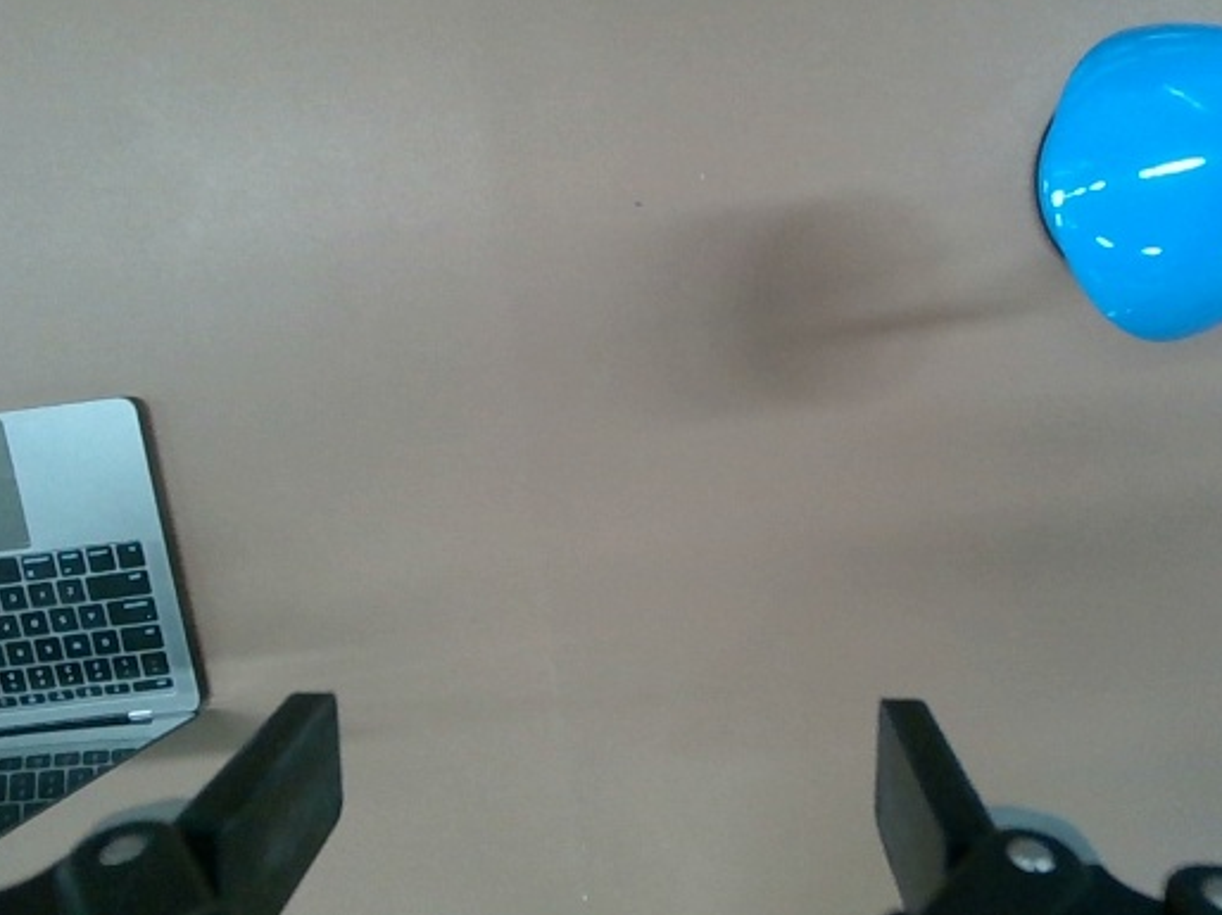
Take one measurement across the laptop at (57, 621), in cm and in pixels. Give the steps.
Physical size ~ 23.0 cm
Edge pixels: (57, 407), (57, 799)
Size in pixels = 799 - 407 = 392 px
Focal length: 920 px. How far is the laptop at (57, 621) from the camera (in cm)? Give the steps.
Depth = focal length * physical size / size in pixels = 920 * 23.0 / 392 = 54.0 cm
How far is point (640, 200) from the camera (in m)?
0.56
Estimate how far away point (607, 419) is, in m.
0.58
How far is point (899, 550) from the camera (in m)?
0.59
